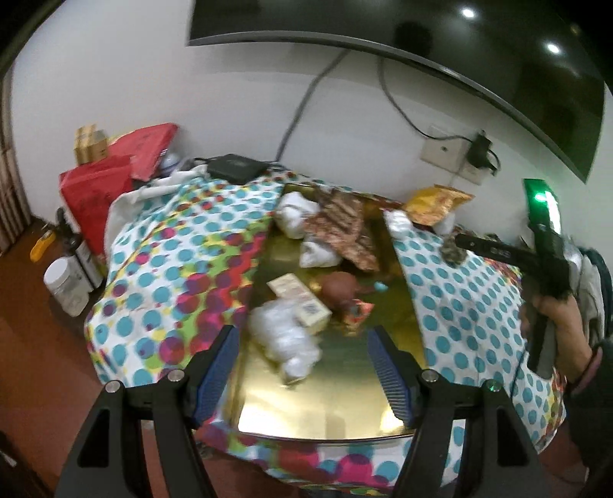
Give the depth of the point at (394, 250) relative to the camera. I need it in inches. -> 10.7 inches.
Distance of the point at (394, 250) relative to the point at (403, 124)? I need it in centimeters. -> 31.4 centimeters.
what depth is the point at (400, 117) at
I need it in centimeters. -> 38.2 centimeters.
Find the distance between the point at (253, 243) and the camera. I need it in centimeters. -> 32.5 centimeters.
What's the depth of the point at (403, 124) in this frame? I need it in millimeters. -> 391 millimeters.
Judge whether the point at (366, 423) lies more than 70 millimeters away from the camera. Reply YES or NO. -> YES.
